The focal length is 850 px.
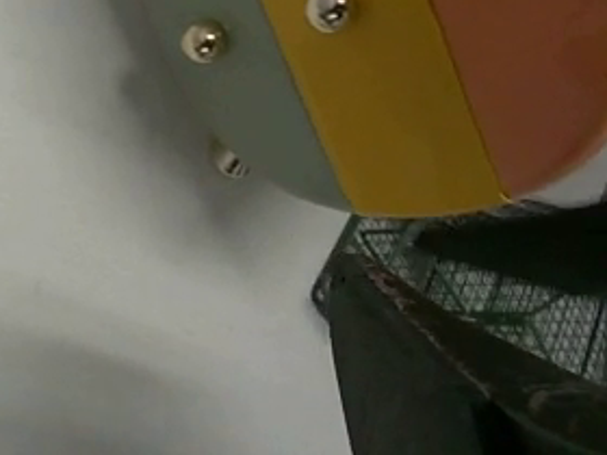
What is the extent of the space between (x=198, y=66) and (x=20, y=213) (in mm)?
121

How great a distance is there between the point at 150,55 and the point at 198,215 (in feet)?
0.314

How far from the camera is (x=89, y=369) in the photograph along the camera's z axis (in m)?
0.426

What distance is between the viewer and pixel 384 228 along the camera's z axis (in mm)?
614

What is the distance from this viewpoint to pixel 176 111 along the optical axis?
0.479 meters

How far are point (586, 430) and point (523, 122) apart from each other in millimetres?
300

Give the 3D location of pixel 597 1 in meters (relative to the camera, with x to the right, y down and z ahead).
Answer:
(0.105, -0.083, 0.326)

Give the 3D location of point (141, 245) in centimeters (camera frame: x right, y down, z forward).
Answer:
(-8.7, 1.0, 45.6)

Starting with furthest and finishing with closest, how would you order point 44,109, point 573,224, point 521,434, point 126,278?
point 126,278
point 44,109
point 573,224
point 521,434

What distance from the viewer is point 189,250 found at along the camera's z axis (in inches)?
19.03

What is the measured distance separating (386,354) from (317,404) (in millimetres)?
454

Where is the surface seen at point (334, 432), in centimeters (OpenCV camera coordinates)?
(1.8, 13.2, 57.2)

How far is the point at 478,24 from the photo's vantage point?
1.153 feet

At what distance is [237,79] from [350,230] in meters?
0.189

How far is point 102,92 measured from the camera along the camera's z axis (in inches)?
17.33

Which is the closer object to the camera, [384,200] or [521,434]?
[521,434]

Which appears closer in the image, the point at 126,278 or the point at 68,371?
the point at 68,371

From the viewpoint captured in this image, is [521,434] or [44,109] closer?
[521,434]

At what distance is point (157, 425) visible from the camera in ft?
1.504

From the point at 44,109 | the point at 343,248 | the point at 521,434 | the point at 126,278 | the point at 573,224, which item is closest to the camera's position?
the point at 521,434

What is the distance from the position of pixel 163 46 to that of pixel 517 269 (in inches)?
8.93

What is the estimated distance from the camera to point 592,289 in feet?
1.040

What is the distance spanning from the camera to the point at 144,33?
18.26 inches
